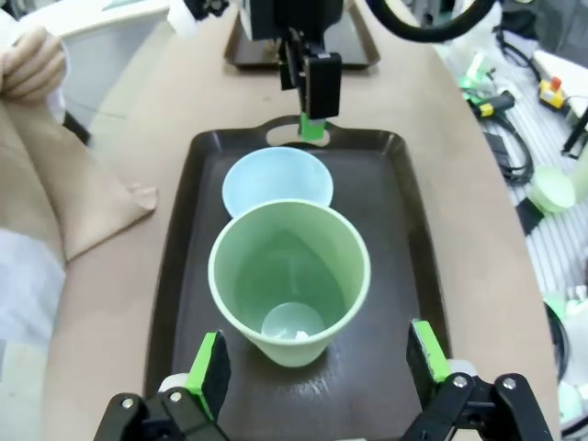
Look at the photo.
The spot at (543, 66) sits 83.0 cm from the camera.
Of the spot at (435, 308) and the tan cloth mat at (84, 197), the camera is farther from the tan cloth mat at (84, 197).
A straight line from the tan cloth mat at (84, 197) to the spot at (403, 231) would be 39.6 cm long.
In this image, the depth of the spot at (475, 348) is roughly 30.6 cm.
